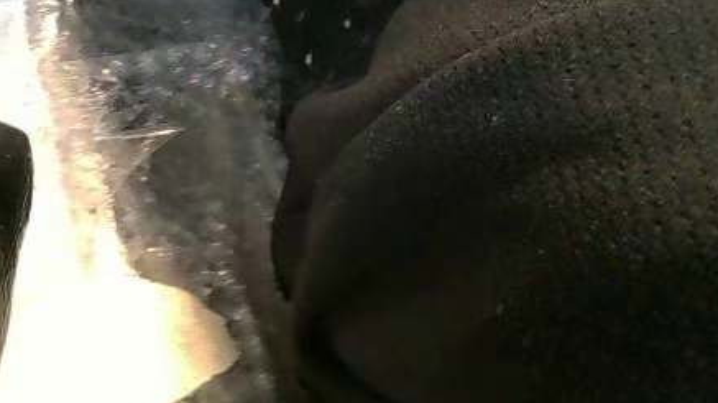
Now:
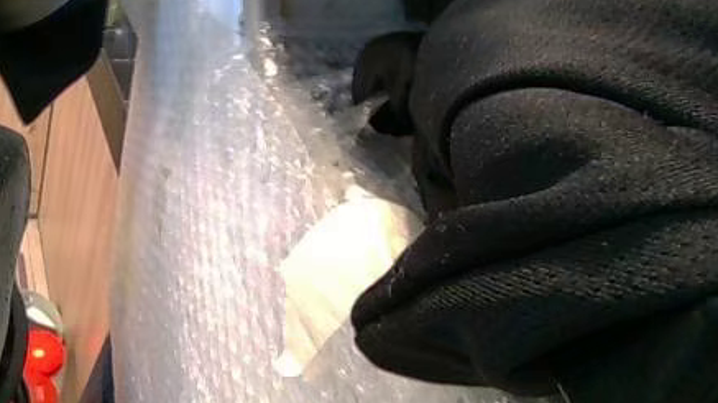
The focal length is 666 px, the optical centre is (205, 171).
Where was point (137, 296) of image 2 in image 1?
out of view
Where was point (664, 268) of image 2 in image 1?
on the gripper
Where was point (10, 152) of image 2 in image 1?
on the gripper
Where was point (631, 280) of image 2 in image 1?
on the gripper
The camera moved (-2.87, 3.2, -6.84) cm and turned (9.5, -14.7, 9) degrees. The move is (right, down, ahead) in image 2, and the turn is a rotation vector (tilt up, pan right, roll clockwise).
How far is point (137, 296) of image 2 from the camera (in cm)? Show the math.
Same point in image 1: out of view, so can't triangulate
Depth ≈ 31.4 cm
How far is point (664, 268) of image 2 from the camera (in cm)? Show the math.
Same point in image 1: it moves with the camera, so can't triangulate
Depth ≈ 6.7 cm
